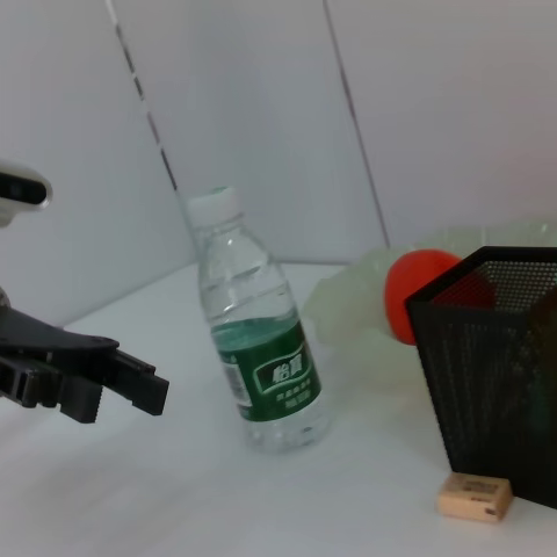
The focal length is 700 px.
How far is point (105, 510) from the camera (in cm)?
47.6
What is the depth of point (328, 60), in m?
0.70
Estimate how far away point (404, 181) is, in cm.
70.0
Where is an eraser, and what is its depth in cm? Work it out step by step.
Pixel: (475, 497)
Edge pixels: (438, 493), (511, 502)
Size in the image = sqrt((511 - 438)^2 + (502 - 493)^2) = 74 px
Real size ≈ 3.6 cm
Depth = focal length * real size / size in the image = 700 * 3.6 / 74 = 34.1 cm
